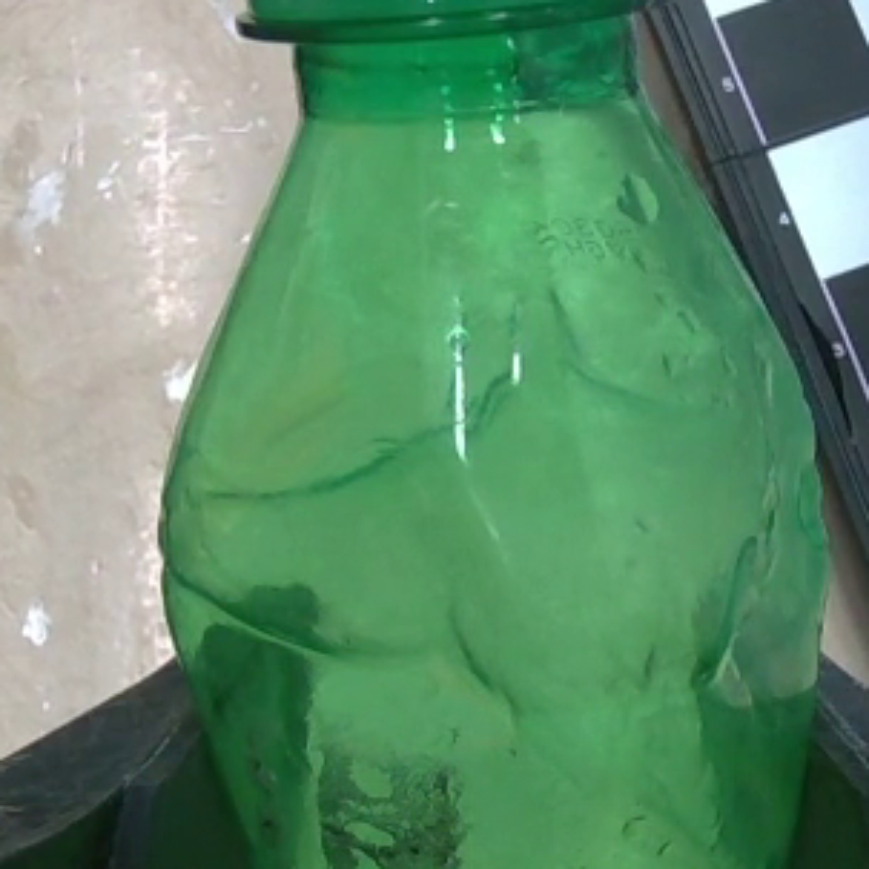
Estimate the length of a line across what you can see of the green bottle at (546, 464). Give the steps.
Physical span ≈ 5.2 cm
Edge pixels: (170, 464), (813, 464)
Apparent span = 813 - 170 = 643 px
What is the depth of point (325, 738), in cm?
8.4
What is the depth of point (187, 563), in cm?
8.8
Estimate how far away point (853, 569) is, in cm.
29.0
